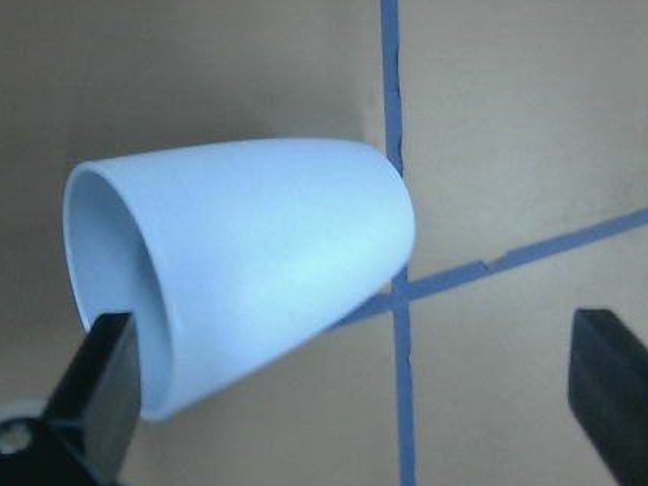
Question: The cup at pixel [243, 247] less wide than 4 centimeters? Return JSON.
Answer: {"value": false}

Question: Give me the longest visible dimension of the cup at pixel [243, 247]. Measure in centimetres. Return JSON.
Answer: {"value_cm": 11.7}

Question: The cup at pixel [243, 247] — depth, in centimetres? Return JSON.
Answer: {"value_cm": 21.3}

